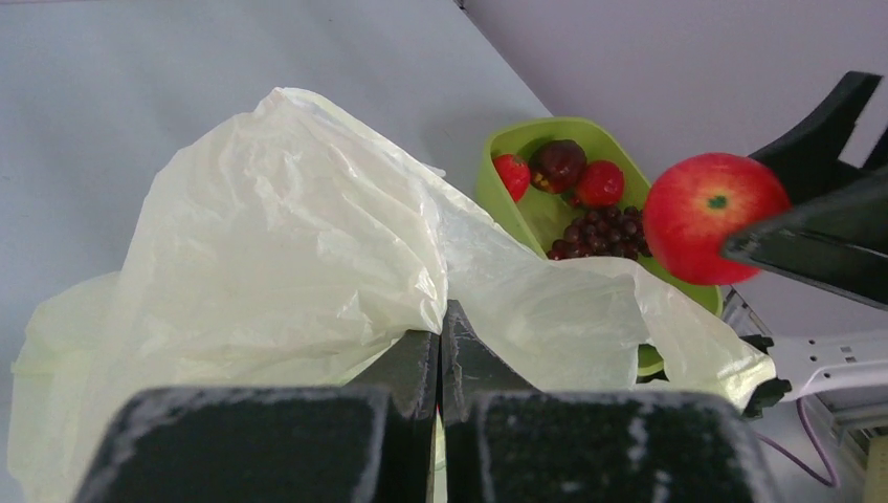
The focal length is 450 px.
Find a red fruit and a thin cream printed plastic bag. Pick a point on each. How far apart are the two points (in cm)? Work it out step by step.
Red fruit: pixel (716, 193), depth ≈ 24.5 cm
Thin cream printed plastic bag: pixel (309, 245), depth ≈ 14.3 cm
Offset across the image ≈ 19.4 cm
Depth offset = 24.5 - 14.3 = 10.2 cm
Straight-line distance = √(offset across the image² + depth offset²) = √(19.4² + 10.2²) = 21.9 cm
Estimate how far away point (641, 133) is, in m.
0.786
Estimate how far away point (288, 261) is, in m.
0.144
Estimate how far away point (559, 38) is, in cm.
81.8
